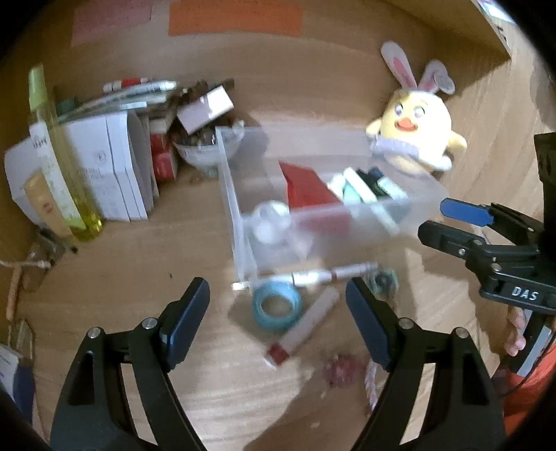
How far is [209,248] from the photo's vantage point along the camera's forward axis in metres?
0.208

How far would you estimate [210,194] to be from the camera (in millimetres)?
265

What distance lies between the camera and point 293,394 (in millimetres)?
120

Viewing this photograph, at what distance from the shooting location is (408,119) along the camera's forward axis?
0.983 feet

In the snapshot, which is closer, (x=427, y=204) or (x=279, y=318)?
(x=279, y=318)

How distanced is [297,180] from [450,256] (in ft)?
0.808

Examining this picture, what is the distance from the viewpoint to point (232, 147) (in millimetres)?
254

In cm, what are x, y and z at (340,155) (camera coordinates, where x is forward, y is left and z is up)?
(31.2, -9.7, 10.8)

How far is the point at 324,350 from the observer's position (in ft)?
0.482

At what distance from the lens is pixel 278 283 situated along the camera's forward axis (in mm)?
171

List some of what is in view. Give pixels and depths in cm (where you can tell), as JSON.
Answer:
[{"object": "white tape roll", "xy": [269, 219], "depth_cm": 13.7}, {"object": "clear plastic bin", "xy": [233, 208]}, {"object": "yellow-green bottle", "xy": [63, 163]}, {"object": "blue tape roll", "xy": [276, 305], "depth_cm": 17.3}, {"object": "white pen", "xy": [313, 278], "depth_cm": 18.5}, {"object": "red-capped tube", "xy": [302, 330], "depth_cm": 14.7}]

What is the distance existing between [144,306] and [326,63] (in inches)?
17.22

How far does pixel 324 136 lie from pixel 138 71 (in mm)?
309

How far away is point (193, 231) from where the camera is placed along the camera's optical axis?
0.220 meters

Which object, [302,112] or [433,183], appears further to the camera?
[302,112]

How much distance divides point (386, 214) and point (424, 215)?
0.091 meters

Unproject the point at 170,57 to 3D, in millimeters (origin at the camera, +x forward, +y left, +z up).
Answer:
(217, 162, 252)

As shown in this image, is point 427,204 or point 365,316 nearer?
point 365,316
